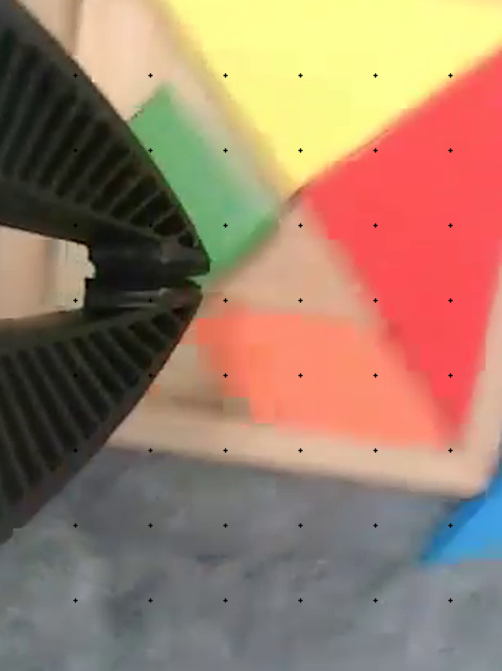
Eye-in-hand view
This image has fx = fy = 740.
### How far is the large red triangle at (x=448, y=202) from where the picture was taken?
164 millimetres

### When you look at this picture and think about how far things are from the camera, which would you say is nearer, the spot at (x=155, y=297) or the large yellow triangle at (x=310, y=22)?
the spot at (x=155, y=297)

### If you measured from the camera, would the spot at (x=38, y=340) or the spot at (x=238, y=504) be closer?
the spot at (x=38, y=340)

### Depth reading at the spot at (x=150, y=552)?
191 millimetres

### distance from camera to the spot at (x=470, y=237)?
165 millimetres

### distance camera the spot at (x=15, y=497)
89 millimetres

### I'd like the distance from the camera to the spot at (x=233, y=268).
170 millimetres

